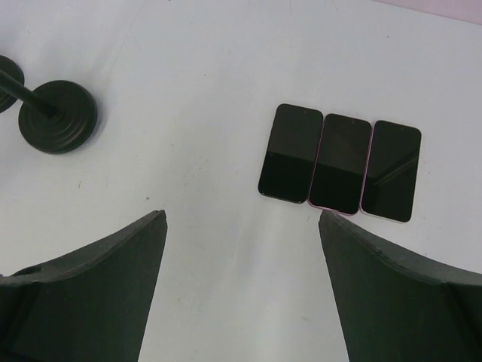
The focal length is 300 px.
<question>The disc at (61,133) is the destination. Which way should the phone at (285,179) be pushed: left or right?</question>
<answer>left</answer>
<question>Is the phone slimmer than 15 cm?</question>
<answer>yes</answer>
